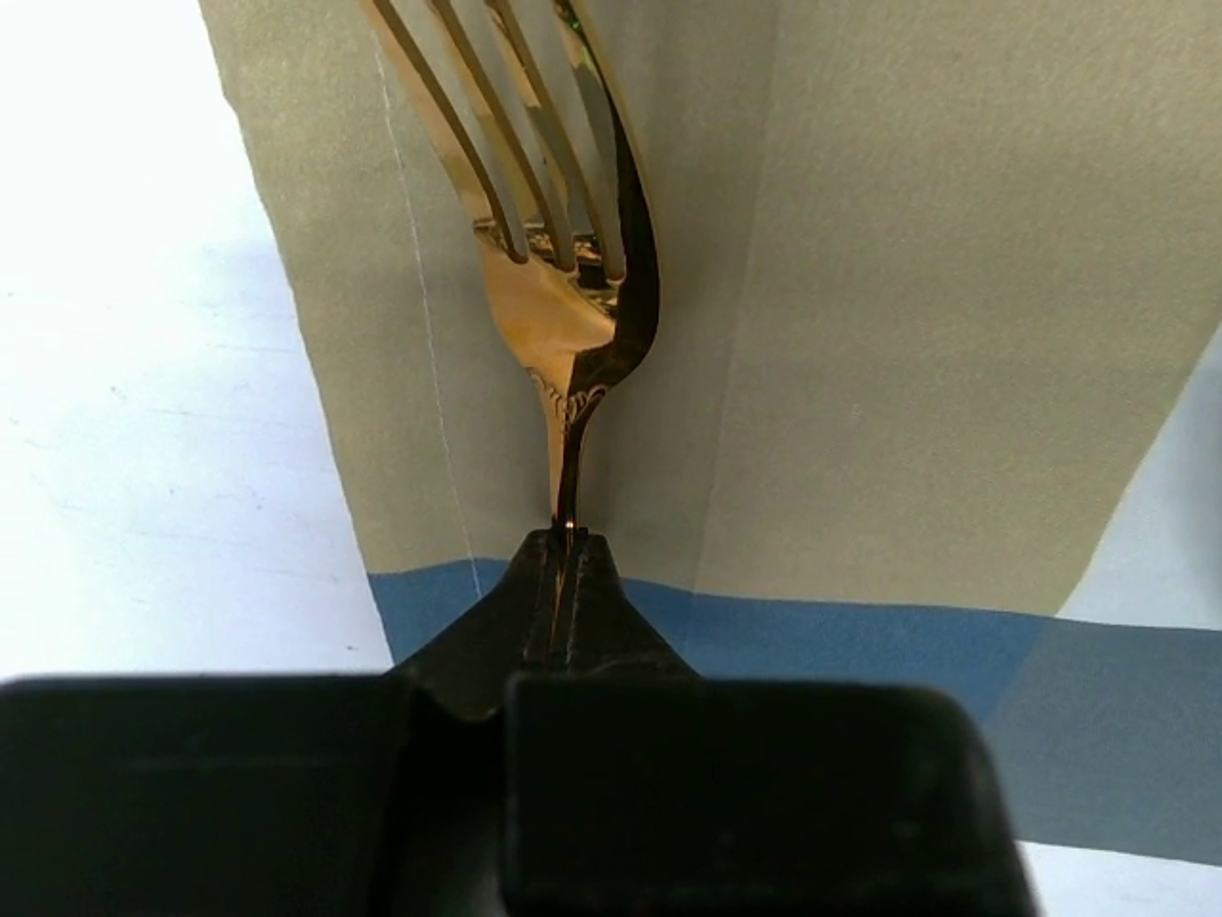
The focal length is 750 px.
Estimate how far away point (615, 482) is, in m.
0.145
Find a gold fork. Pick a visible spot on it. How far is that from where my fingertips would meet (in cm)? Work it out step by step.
Where the fingertips would meet: at (569, 550), depth ≈ 14.9 cm
Gold fork: at (524, 123), depth ≈ 10.0 cm
Forward = object depth − fingertip depth = 10.0 − 14.9 = -4.9 cm
Right of the fingertips ≈ -0.4 cm
Down from the fingertips ≈ -6.3 cm
Distance = √(forward² + right² + down²) = √((-4.9)² + (-0.4)² + (-6.3)²) = 8.0 cm
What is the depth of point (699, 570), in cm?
15.9
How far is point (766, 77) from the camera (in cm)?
9.7
